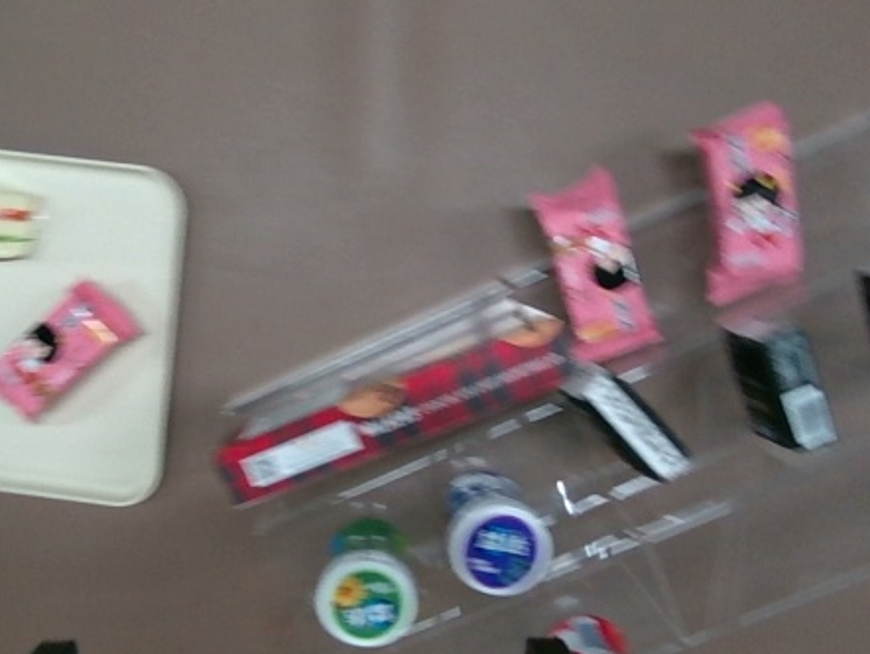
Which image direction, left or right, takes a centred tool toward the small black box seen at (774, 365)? Right.
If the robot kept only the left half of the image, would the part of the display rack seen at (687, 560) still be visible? No.
